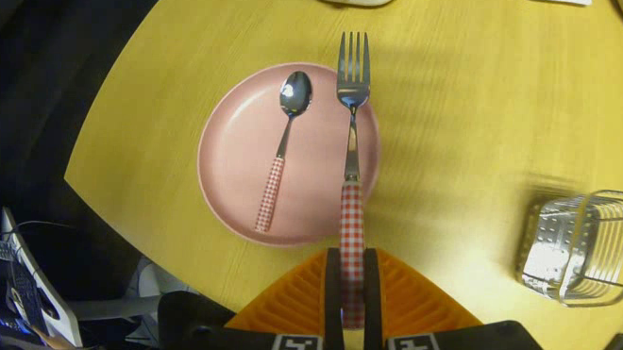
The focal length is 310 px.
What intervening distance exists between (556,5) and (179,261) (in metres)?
0.634

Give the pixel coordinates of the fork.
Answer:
(353, 132)

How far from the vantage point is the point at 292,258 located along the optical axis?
0.315 meters

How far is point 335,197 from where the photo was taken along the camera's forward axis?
12.13 inches

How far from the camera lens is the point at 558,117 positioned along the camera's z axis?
9.66 inches

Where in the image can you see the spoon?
(284,145)

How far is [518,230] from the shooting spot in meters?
0.247

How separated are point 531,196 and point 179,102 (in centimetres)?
46.5

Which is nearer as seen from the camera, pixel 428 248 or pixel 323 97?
pixel 428 248

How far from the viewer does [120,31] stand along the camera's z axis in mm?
838

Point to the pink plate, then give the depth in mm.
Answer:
(234, 160), 355 mm

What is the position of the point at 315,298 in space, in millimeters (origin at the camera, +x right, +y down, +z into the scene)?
(0, 52, 106)

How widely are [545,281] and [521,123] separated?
0.187 meters

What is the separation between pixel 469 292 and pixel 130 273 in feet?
4.743

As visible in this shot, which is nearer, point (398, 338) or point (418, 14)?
point (398, 338)

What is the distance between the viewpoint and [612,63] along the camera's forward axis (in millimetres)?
218

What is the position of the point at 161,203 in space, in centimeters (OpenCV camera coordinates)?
(-20.3, 4.9, 38.5)

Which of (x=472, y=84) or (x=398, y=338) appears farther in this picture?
(x=472, y=84)

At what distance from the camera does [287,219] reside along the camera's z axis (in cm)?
32.0

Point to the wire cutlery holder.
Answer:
(585,248)

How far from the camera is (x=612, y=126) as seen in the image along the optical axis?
0.216m
